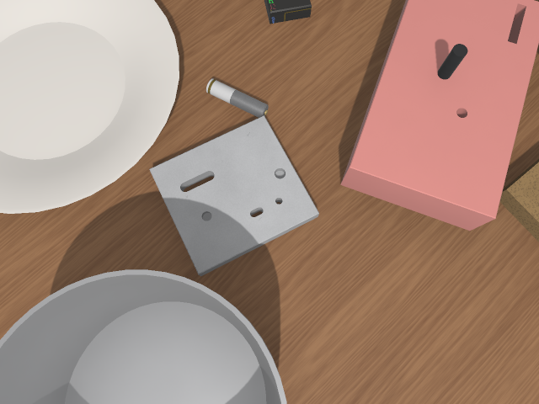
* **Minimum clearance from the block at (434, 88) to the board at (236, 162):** 2.4 cm
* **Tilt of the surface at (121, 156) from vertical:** 69°
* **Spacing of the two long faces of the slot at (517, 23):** 0.6 cm
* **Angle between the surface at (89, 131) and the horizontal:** 0°
